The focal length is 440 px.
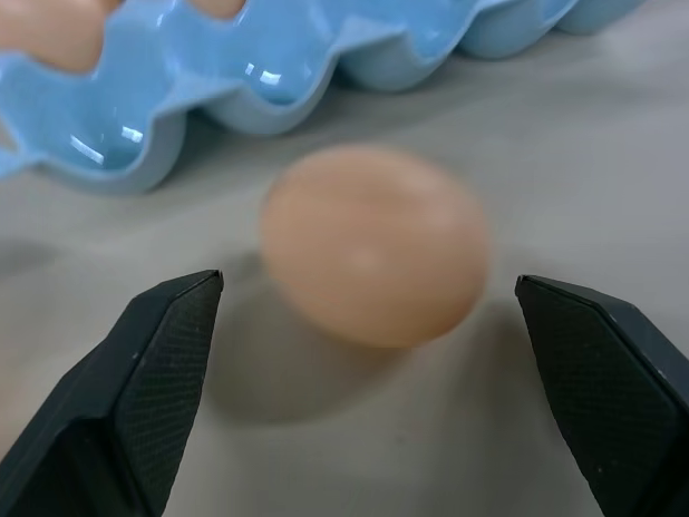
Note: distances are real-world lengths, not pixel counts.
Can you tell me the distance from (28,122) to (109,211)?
1.29 inches

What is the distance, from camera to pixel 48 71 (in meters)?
0.128

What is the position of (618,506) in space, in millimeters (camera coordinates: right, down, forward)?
(42, 39, 68)

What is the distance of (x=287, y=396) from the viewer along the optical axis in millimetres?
101

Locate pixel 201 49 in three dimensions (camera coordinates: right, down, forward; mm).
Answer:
(-44, -65, 135)

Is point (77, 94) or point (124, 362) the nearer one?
point (124, 362)

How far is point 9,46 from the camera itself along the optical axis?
13.2cm

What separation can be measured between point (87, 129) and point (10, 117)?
0.020 metres

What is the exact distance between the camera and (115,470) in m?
0.058

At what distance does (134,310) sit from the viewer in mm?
72

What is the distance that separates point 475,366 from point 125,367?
0.241ft

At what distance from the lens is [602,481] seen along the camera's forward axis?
0.071 meters

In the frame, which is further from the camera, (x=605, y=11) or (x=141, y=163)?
(x=605, y=11)

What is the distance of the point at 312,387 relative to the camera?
101 millimetres

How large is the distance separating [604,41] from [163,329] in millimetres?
204

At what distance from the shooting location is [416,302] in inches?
3.67

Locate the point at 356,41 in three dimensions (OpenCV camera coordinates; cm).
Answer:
(0.3, -5.6, 11.2)

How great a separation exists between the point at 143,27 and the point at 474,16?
0.321ft

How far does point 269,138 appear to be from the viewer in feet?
0.495

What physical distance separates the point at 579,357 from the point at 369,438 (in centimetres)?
4.6

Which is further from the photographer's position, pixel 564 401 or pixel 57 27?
pixel 57 27

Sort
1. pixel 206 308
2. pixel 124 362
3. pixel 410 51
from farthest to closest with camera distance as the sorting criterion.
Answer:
pixel 410 51 > pixel 206 308 > pixel 124 362

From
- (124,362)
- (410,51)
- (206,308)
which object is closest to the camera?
(124,362)
